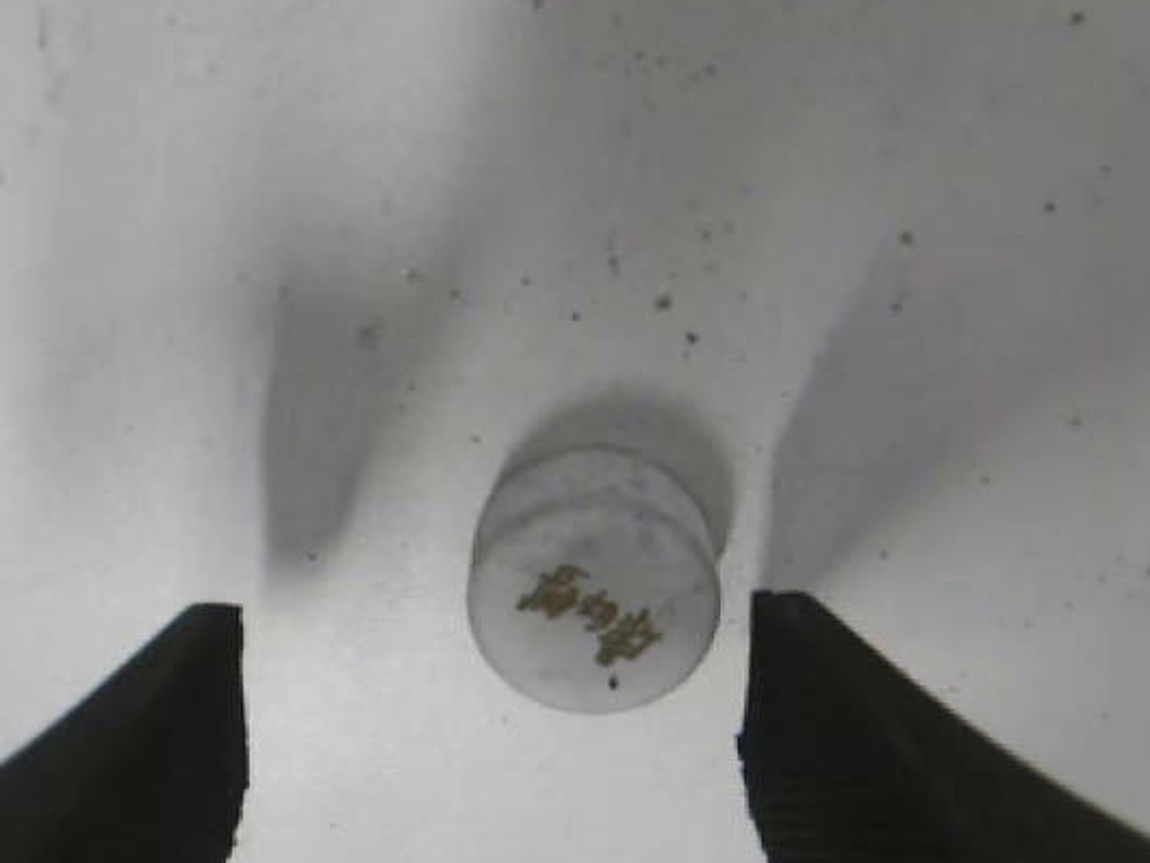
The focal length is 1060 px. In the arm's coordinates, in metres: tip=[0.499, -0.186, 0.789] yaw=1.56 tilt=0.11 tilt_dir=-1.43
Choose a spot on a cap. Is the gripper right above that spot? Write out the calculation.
Cap: at (591, 582)
Spot straight below the gripper: (498, 678)
Offset right in the picture ≈ 0.010 m
Offset up in the picture ≈ 0.015 m
Picture right, in the arm's axes = (cos(yaw), sin(yaw)) = (cos(1.56), sin(1.56)) = (0.011, 1.000)
Picture up, in the arm's axes = (-sin(yaw), cos(yaw)) = (-1.000, 0.011)
Move = offset right * picture right + offset up * picture up = 0.010 * (0.011, 1.000) + 0.015 * (-1.000, 0.011) = (-0.015, 0.010) m
New position = tip + move = (0.499, -0.186) + (-0.015, 0.010) = (0.484, -0.176) m
Distance to move = sqrt((-0.015)^2 + 0.010^2) = 0.018 m
Lined up (within 0.02 m)? 0.018 < 0.02, so yes
